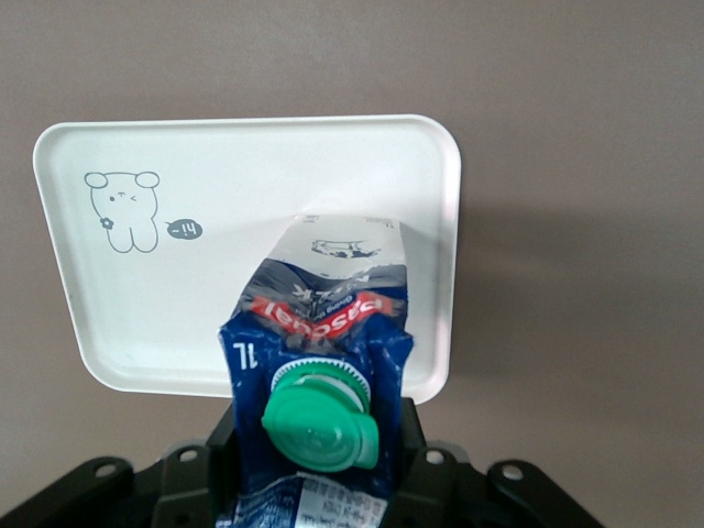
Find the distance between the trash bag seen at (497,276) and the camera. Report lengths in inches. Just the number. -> Not found
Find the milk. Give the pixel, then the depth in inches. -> (319,319), 5.1 inches
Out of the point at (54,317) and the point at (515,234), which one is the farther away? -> point at (54,317)
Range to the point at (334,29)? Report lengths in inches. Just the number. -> 10.7
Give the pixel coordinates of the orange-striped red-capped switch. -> No orange-striped red-capped switch in this image
